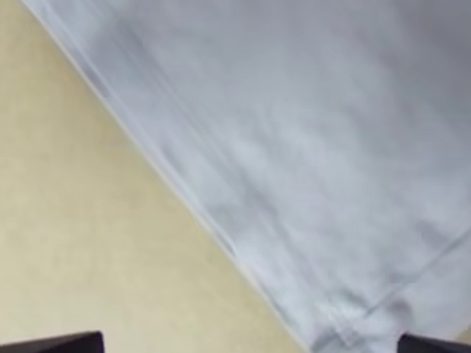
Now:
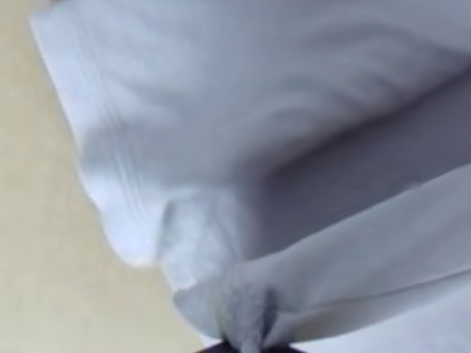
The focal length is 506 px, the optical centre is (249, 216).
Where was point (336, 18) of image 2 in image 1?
out of view
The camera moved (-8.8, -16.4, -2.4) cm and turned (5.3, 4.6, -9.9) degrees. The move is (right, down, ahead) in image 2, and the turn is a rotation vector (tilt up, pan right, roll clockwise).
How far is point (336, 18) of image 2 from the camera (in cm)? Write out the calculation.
In image 1: out of view, so can't triangulate
Depth ≈ 18.9 cm
